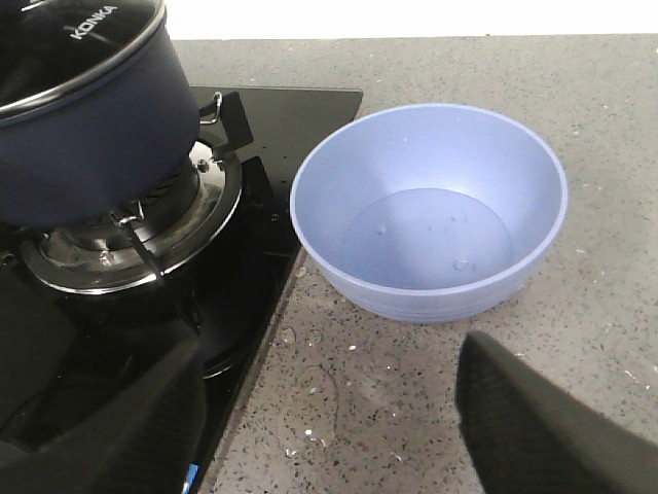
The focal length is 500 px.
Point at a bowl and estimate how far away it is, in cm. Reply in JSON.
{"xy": [428, 208], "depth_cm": 34.5}
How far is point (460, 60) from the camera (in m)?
0.482
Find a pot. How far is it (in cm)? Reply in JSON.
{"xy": [99, 113], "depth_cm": 26.7}
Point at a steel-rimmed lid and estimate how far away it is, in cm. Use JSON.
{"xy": [63, 33], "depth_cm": 27.1}
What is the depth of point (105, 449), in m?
0.072
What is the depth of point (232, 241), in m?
0.367
